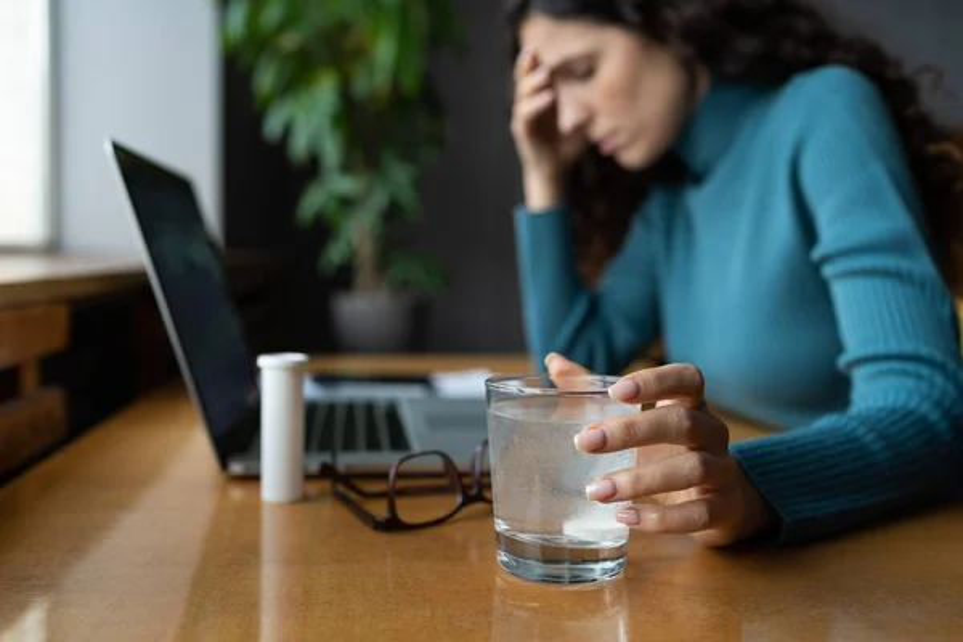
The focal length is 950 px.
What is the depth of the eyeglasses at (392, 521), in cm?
72.3
